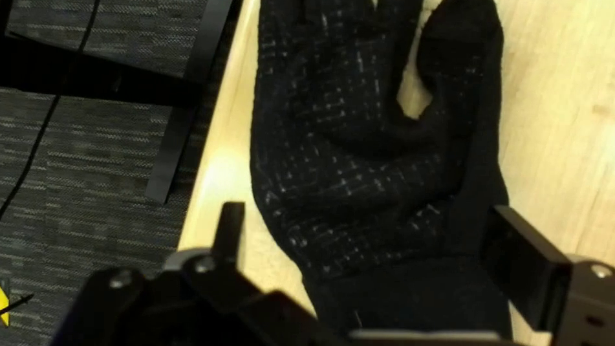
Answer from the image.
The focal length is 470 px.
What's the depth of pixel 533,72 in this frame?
20.5 centimeters
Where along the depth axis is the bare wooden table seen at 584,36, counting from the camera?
20.2 centimeters
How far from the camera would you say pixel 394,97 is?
18.4 centimeters
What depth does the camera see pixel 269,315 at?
9.0 centimeters
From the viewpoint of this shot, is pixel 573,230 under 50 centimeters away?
yes
